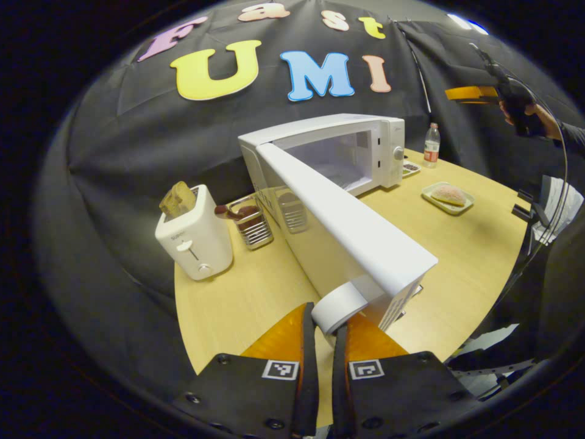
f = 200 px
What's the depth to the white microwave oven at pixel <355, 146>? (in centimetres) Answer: 55.8
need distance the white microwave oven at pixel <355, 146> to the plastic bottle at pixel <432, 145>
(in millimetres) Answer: 384
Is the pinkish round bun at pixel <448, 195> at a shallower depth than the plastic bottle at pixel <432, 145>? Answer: Yes.
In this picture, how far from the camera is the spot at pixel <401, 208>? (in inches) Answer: 20.0
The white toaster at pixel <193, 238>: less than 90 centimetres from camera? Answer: Yes.
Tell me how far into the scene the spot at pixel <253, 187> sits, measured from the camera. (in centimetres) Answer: 74.7
